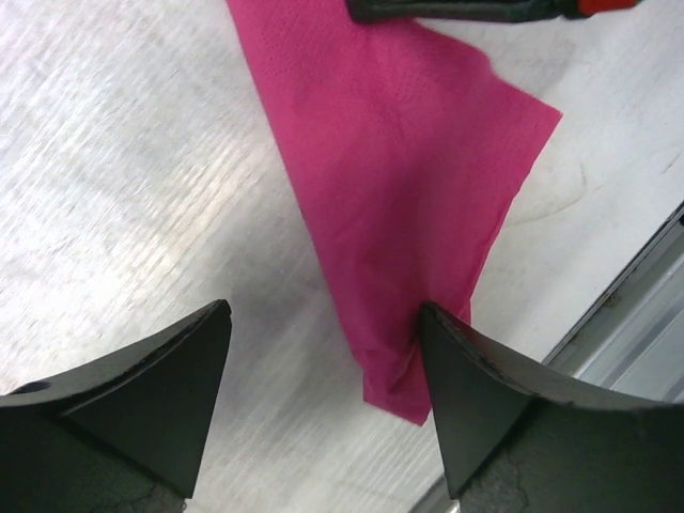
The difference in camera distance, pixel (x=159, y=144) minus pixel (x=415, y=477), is -1.2in.
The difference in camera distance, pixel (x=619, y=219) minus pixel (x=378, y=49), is 1.6in.
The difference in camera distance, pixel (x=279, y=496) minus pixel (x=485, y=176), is 1.3in.
